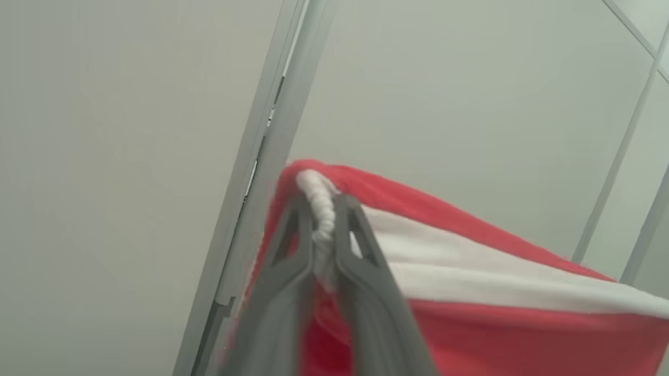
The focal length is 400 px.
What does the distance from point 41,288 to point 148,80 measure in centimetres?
26.4

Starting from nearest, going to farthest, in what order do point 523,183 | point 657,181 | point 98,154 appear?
point 98,154, point 523,183, point 657,181

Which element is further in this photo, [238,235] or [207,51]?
[238,235]

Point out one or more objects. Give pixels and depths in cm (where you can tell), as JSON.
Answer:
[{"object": "pale wall", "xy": [11, 112], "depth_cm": 37.9}, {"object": "white band", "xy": [460, 279]}]

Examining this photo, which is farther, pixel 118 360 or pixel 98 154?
pixel 118 360

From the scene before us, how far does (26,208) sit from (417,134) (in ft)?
1.86

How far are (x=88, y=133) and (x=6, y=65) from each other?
0.313 feet

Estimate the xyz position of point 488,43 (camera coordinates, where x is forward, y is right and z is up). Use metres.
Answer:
(0.726, 0.284, 0.266)

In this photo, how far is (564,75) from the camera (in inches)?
32.45

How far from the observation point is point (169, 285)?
532mm

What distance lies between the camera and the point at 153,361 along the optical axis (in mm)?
549

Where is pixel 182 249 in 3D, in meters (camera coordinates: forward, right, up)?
(0.529, -0.201, -0.082)

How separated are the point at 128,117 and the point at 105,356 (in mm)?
309

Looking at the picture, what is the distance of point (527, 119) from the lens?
0.80 meters

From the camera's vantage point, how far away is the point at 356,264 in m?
0.08

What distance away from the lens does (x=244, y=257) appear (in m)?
0.58

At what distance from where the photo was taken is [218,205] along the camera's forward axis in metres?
0.54

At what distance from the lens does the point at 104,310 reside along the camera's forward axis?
0.49 metres
